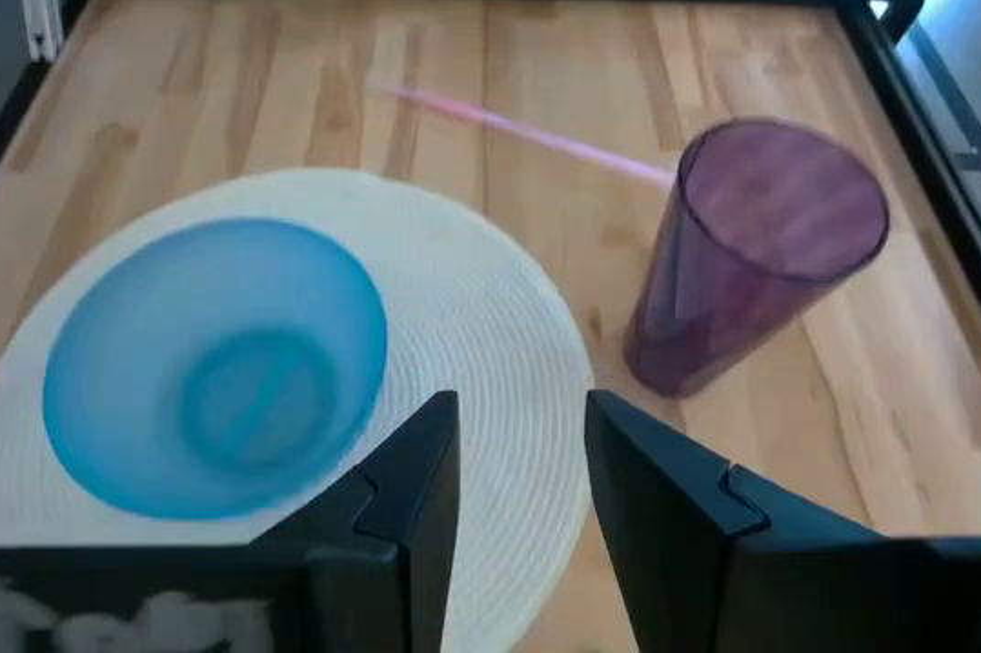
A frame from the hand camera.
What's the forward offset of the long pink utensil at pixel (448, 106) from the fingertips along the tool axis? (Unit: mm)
Around 432 mm forward.

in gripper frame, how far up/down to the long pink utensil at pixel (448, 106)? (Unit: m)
You'd move 0.051 m up.

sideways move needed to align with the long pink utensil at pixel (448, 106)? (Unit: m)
Best guess: 0.037 m left.

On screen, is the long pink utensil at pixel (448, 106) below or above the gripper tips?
The long pink utensil at pixel (448, 106) appears above the gripper tips in the picture.

